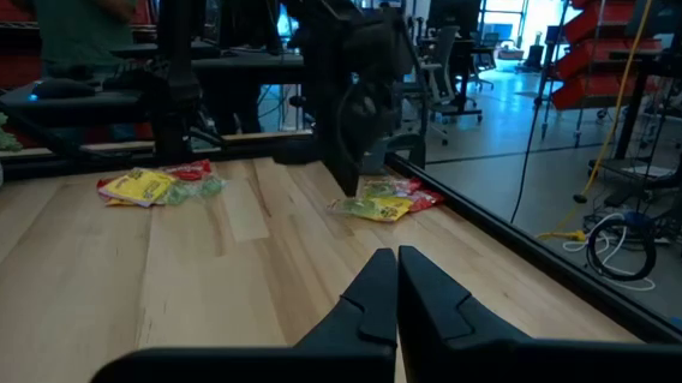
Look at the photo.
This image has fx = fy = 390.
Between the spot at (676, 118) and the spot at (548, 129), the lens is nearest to the spot at (676, 118).
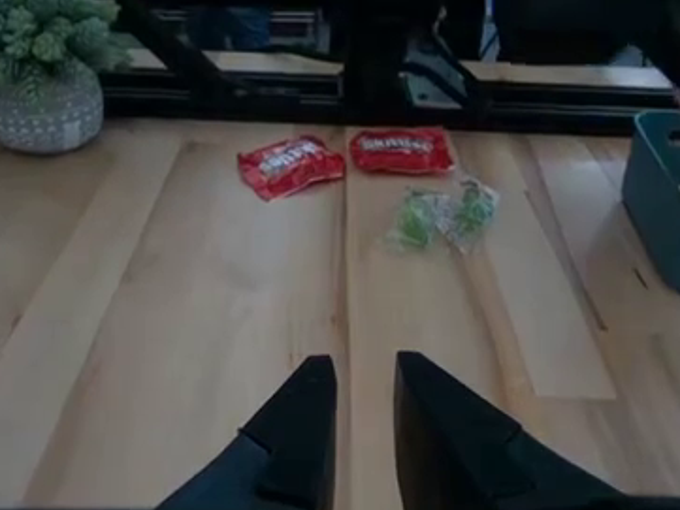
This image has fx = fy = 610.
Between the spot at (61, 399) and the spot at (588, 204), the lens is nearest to the spot at (61, 399).
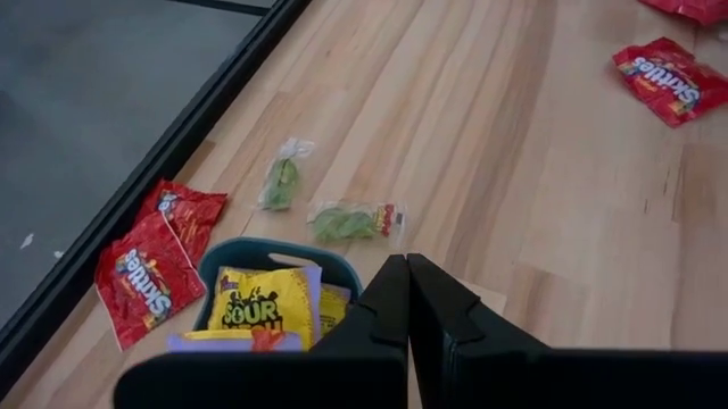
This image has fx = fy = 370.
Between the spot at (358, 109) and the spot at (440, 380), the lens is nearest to the spot at (440, 380).
